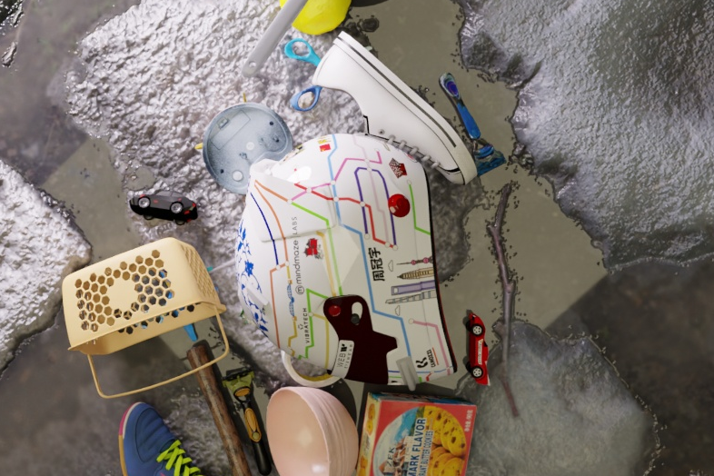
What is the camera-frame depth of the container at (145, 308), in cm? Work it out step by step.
Edge pixels: (68, 349), (216, 291)
Actual size across the view: about 20.2 cm
Size in pixels = sqrt((216 - 68)^2 + (349 - 291)^2) = 159 px
Focal length: about 830 px
Distance = focal length * actual size / size in pixels = 830 * 20.2 / 159 = 105.4 cm
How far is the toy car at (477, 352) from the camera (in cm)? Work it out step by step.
Edge pixels: (475, 313), (477, 383)
Actual size across the view: about 9.1 cm
Size in pixels = sqrt((477 - 475)^2 + (383 - 313)^2) = 70 px
Distance = focal length * actual size / size in pixels = 830 * 9.1 / 70 = 107.9 cm
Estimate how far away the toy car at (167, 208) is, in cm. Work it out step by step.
Edge pixels: (128, 200), (198, 212)
Actual size across the view: about 9.4 cm
Size in pixels = sqrt((198 - 128)^2 + (212 - 200)^2) = 71 px
Distance = focal length * actual size / size in pixels = 830 * 9.4 / 71 = 109.9 cm
